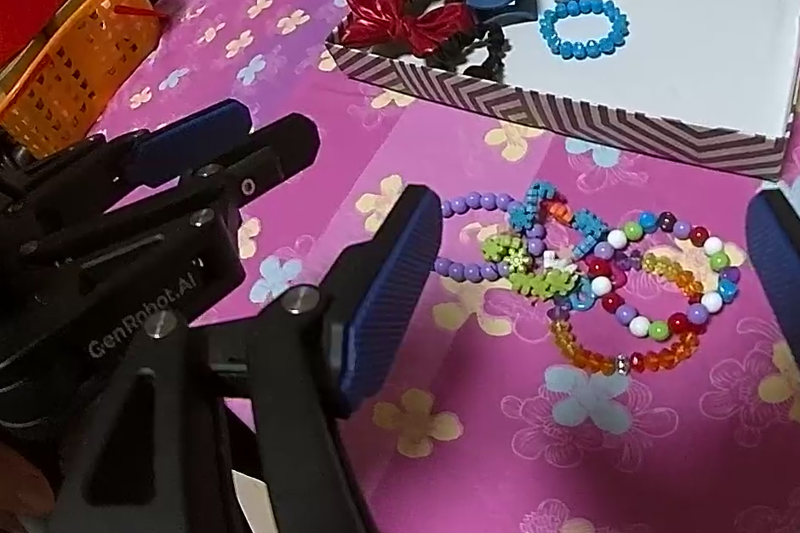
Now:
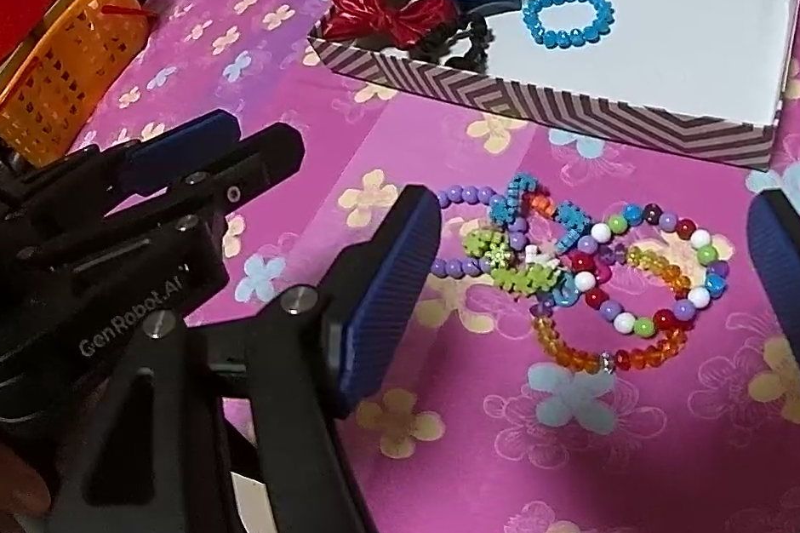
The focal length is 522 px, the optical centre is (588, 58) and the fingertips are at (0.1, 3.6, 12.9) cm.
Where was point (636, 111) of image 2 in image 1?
[652, 122]
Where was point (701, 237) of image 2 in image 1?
[714, 244]
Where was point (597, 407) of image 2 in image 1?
[612, 407]
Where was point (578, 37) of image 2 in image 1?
[594, 49]
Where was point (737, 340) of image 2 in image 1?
[747, 343]
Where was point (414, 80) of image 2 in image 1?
[433, 88]
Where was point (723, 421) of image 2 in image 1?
[733, 421]
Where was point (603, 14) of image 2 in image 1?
[619, 26]
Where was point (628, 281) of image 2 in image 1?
[643, 286]
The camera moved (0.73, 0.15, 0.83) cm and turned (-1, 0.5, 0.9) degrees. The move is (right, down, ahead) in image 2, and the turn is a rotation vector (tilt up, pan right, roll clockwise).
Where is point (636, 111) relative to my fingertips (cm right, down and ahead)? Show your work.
In image 1: (652, 122)
Lens distortion: too large to triangulate
Depth by eye ≈ 25.3 cm
Right of the camera = (x - centre x) · depth / focal length = (636 - 588) · 25.3 / 522 = 2.3 cm
Down from the camera = (y - centre y) · depth / focal length = (111 - 58) · 25.3 / 522 = 2.6 cm
From the fingertips = (right, down, depth) - fingertips = (2.3, 2.6, 25.3) - (0.1, 3.6, 12.9) = (2.2, -1.0, 12.4) cm
If I closed now, would that point be between the fingertips? no
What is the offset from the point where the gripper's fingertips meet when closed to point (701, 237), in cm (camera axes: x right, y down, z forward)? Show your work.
In image 1: (714, 244)
Lens distortion: too large to triangulate
Depth by eye ≈ 22.7 cm
Right of the camera ≈ 5.2 cm
Down from the camera ≈ 8.2 cm
From the fingertips = (right, down, depth) - fingertips = (5.2, 8.2, 22.7) - (0.1, 3.6, 12.9) = (5.1, 4.6, 9.8) cm
If I closed now, would that point be between the fingertips? no
